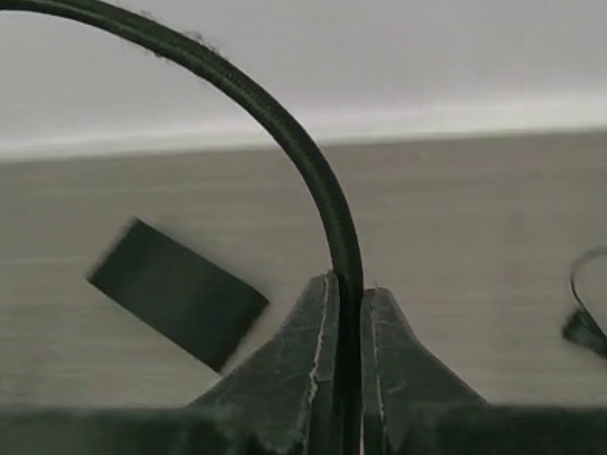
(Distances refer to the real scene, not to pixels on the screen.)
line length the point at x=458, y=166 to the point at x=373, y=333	44.4 centimetres
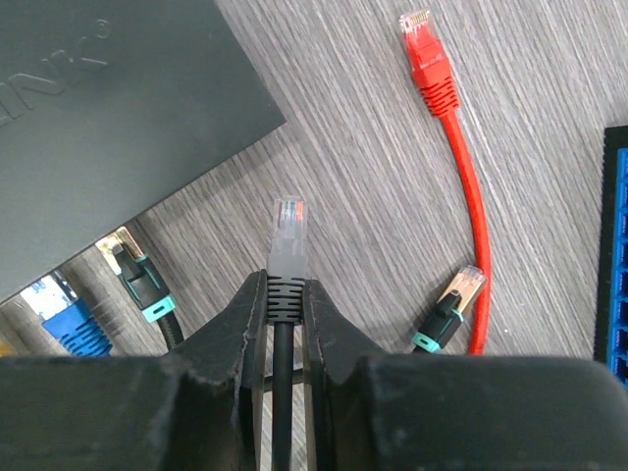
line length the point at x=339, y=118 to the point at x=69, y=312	12.7 centimetres
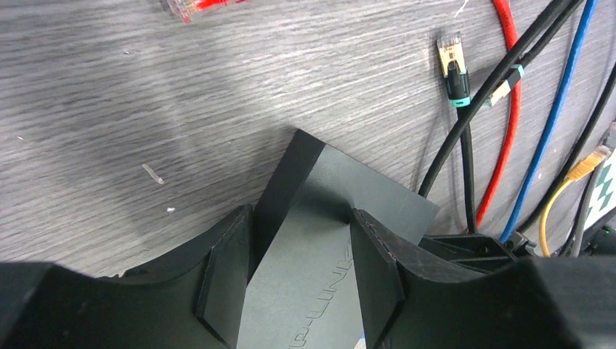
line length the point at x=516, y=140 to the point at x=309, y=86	22.0 centimetres
